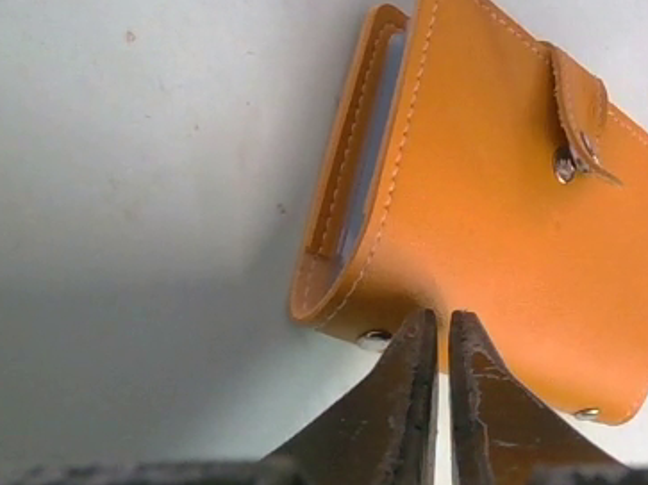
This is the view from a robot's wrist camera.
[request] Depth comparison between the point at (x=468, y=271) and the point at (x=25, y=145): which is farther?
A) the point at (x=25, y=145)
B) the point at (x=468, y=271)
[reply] B
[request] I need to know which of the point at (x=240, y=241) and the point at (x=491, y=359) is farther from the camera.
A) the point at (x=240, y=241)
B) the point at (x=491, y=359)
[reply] A
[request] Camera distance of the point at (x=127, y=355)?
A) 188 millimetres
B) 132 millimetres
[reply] B
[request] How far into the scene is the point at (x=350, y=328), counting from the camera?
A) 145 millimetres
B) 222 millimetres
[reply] A
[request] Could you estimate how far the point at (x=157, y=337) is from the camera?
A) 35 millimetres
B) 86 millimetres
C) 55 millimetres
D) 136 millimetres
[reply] D
